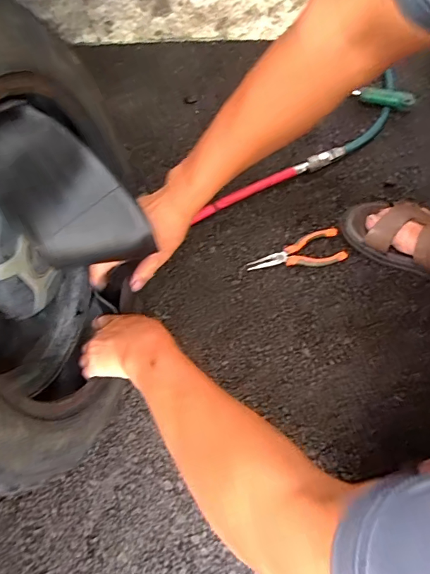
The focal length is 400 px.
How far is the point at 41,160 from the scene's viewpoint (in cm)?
35.6

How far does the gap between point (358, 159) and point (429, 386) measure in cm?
39.6

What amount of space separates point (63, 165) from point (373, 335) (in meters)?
0.486

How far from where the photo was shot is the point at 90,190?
388mm

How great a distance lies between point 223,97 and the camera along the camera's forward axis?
30.41 inches

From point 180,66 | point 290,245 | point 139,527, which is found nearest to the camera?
point 139,527

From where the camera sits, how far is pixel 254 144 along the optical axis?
0.401 meters

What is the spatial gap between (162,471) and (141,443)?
49 millimetres

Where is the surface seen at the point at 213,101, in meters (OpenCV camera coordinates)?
(-0.003, -0.355, 0.770)

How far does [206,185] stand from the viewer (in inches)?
17.31

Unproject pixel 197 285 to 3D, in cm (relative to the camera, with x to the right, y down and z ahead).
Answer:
(-2.9, -0.3, 65.1)

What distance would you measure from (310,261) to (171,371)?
1.206ft

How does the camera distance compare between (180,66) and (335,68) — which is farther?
(180,66)

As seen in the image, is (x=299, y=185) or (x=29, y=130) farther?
(x=299, y=185)

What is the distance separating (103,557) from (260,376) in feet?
1.043

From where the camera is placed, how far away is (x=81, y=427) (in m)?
0.410

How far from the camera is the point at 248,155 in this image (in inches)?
16.15

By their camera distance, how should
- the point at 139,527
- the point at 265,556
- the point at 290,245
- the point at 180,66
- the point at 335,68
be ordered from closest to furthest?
the point at 265,556, the point at 335,68, the point at 139,527, the point at 290,245, the point at 180,66

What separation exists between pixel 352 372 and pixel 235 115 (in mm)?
397

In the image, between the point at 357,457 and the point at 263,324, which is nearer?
the point at 357,457

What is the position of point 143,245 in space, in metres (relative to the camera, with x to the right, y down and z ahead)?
(-0.077, -0.044, 0.431)

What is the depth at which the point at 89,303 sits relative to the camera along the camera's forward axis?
0.565 m

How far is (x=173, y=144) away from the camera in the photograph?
74.5cm
